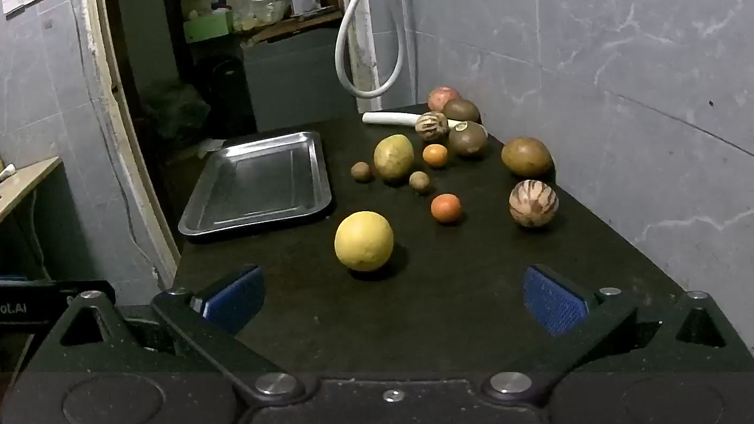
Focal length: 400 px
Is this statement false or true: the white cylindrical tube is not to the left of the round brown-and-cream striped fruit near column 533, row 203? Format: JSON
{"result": "false"}

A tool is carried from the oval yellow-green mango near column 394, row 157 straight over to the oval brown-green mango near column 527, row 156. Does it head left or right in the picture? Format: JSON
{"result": "right"}

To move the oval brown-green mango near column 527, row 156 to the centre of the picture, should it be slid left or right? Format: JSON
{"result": "left"}

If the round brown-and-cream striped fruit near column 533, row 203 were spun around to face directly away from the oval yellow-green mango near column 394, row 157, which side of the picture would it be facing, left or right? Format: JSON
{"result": "right"}

